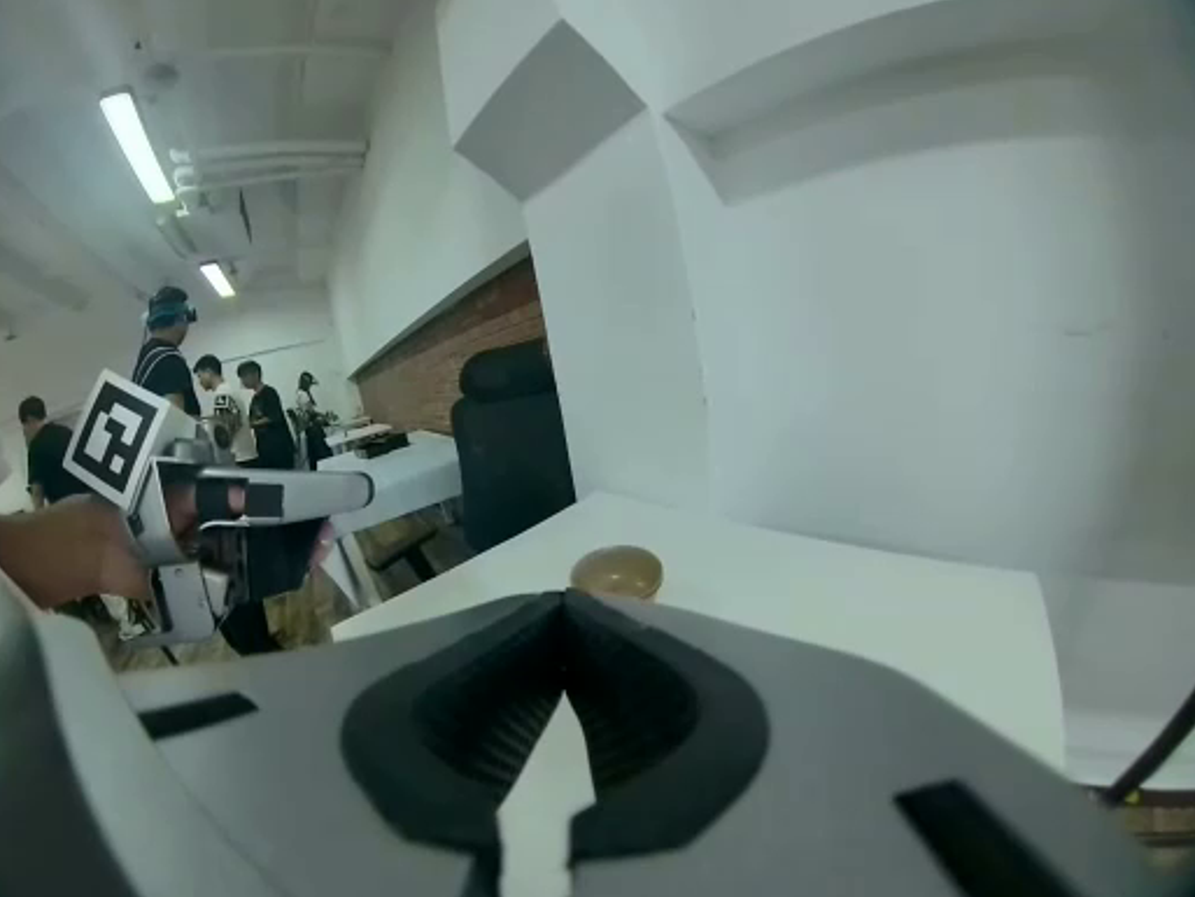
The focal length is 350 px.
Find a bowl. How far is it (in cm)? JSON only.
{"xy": [618, 574], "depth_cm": 45.7}
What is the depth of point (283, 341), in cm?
386.1
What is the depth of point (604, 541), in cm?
60.4
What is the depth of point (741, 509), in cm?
64.8
